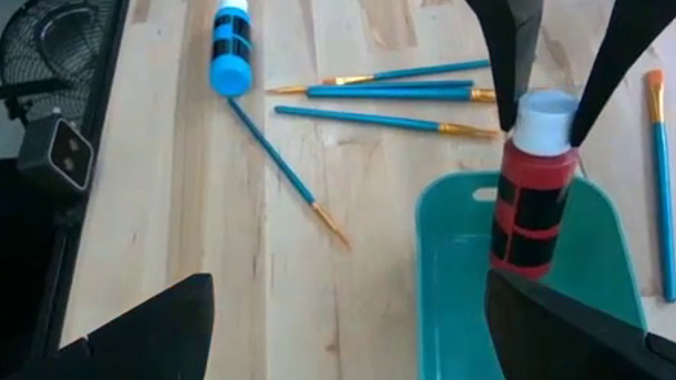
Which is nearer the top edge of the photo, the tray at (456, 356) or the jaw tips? the jaw tips
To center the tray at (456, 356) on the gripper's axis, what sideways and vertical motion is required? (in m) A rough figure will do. right by 0.07 meters; down by 0.12 meters
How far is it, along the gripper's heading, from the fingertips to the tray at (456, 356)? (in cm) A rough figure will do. 14 centimeters
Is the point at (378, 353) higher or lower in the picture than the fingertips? lower
